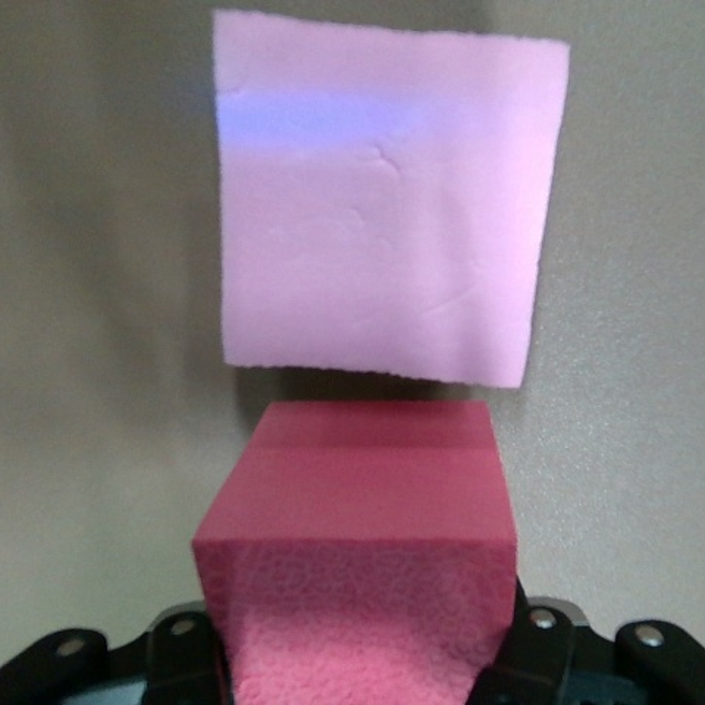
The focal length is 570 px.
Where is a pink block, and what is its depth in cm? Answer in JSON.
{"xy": [356, 542], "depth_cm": 9.9}
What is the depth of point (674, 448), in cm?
18.1
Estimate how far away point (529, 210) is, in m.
0.102
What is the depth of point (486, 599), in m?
0.104
